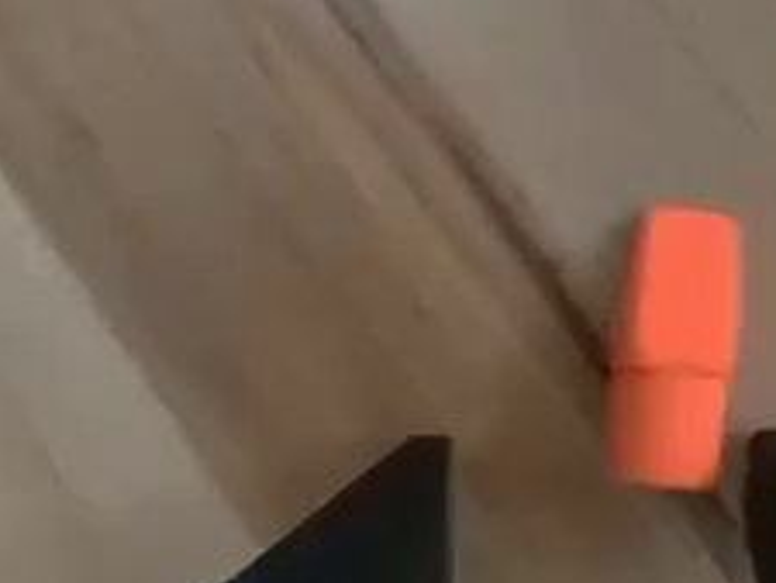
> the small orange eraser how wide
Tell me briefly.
In reality, the small orange eraser is 1.2 centimeters wide.
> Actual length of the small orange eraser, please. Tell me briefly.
Tip to tip, the small orange eraser measures about 2.6 centimeters.
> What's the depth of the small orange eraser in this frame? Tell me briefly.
Looking through the camera, the small orange eraser is about 10.2 centimeters away.
